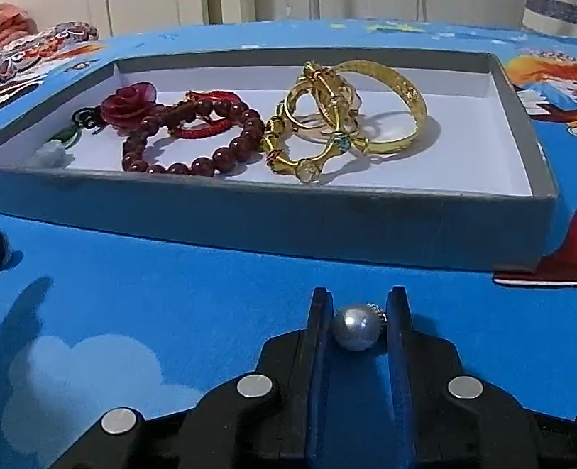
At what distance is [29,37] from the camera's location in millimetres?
898

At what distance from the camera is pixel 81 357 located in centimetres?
13.2

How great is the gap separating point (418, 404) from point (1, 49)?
1.172 meters

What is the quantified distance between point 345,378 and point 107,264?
0.106 meters

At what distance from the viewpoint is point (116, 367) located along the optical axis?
0.419 ft

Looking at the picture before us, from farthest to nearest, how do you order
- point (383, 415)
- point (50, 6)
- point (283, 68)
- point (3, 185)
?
1. point (50, 6)
2. point (283, 68)
3. point (3, 185)
4. point (383, 415)

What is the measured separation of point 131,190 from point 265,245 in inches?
2.19

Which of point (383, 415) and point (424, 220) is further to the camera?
point (424, 220)

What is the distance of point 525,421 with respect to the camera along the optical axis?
0.062 meters

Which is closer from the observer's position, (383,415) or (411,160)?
(383,415)

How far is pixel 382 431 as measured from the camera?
4.05 inches

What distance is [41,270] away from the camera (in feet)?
0.556

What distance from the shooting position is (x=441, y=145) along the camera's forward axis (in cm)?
21.2

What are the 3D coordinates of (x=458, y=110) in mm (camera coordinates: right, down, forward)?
(102, -75, 245)

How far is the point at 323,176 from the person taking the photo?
0.198 metres

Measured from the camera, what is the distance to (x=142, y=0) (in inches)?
39.80

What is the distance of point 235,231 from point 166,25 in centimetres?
108.0

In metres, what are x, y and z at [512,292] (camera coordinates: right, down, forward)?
(0.074, 0.021, 0.132)

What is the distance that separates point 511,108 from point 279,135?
12.1 centimetres

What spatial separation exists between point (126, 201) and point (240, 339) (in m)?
0.074

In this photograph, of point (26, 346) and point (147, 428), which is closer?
point (147, 428)

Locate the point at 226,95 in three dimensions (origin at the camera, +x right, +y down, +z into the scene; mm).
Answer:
(-43, -91, 279)

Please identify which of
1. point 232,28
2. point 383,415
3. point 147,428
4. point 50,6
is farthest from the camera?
point 50,6
